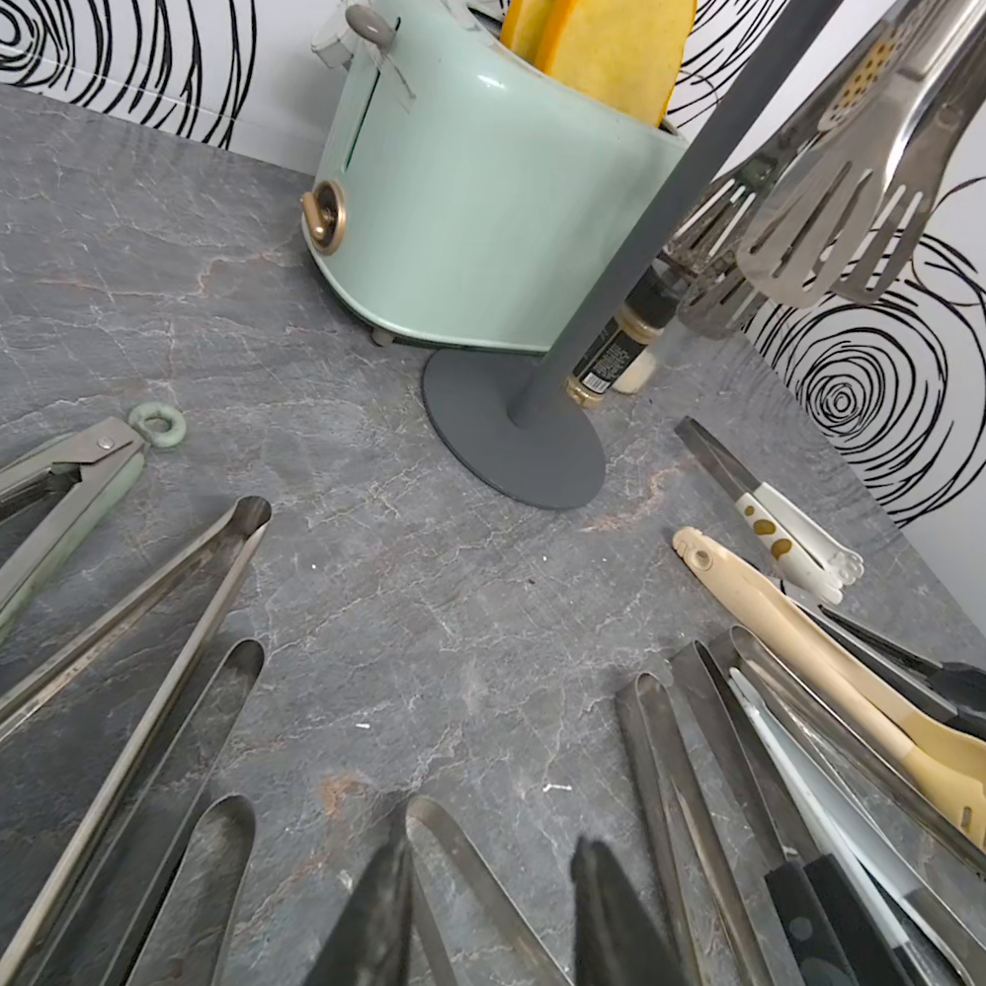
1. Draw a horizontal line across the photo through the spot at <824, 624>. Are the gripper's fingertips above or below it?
below
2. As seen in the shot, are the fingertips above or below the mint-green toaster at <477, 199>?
below
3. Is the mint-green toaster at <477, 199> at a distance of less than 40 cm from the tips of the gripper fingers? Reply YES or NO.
YES
